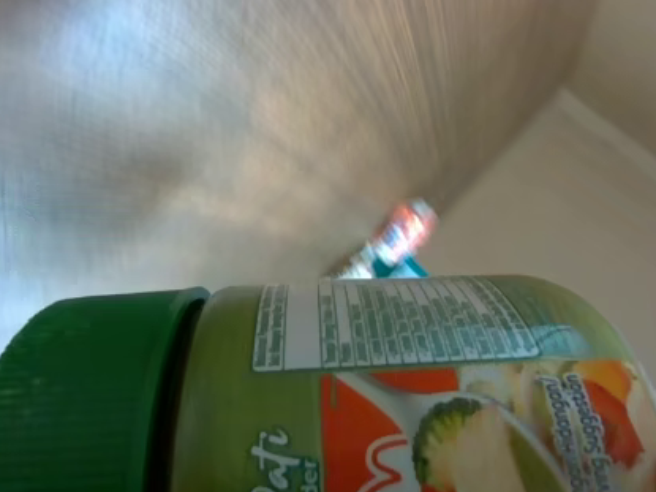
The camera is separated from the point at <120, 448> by 6.3 cm.
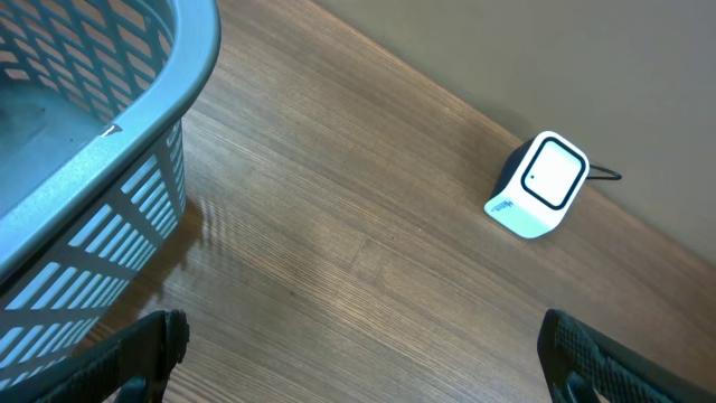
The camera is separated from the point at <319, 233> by 44.4 cm.
